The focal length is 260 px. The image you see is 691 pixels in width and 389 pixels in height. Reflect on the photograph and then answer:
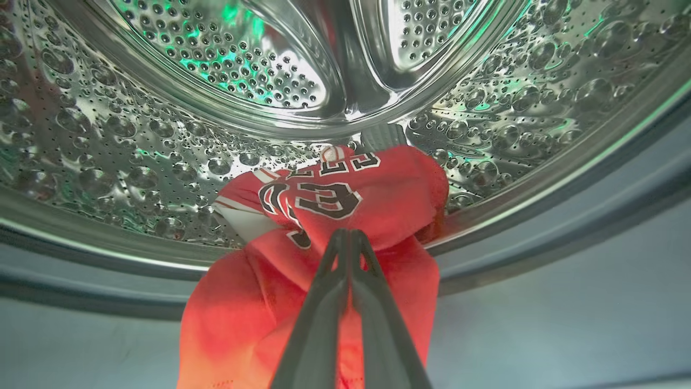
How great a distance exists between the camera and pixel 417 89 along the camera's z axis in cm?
34.2

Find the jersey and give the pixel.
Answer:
(345, 200)
